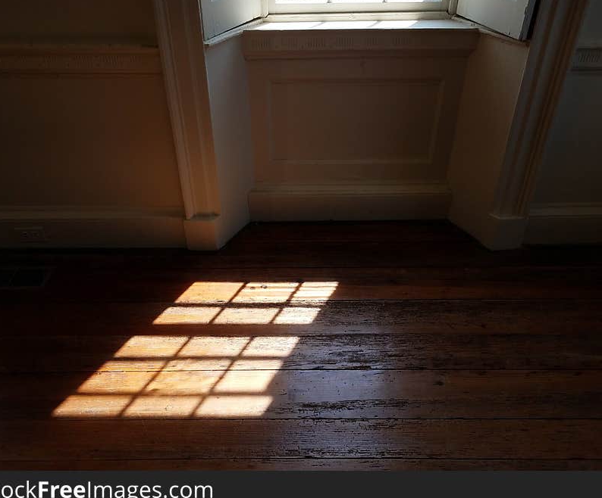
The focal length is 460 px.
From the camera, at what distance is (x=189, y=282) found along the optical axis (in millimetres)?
2080

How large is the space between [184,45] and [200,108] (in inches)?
9.7

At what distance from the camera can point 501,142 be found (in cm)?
205

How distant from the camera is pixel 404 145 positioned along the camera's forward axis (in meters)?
2.38

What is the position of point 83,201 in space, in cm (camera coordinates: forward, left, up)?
(222, 105, 23)

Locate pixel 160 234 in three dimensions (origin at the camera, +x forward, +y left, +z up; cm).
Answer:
(228, 69, 7)

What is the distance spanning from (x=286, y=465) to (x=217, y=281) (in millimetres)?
951

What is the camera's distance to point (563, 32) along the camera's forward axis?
177cm

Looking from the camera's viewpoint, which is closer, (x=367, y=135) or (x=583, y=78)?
(x=583, y=78)

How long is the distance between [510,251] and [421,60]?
102cm

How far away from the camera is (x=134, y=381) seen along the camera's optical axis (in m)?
1.60

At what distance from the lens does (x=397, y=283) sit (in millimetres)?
2055

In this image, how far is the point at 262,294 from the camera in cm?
200

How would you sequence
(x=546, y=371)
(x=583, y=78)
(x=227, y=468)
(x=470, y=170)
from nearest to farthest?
(x=227, y=468) → (x=546, y=371) → (x=583, y=78) → (x=470, y=170)

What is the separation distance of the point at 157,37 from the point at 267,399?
1.44m

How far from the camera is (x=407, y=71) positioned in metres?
2.17

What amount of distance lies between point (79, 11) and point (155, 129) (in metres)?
0.52

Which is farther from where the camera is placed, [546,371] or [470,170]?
[470,170]

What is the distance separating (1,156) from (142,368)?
125 cm

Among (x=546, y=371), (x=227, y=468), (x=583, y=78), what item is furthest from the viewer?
(x=583, y=78)

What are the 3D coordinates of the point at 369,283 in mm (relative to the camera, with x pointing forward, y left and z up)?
(2058, -307, -154)

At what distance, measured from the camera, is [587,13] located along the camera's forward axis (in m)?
1.73

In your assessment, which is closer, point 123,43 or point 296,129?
point 123,43
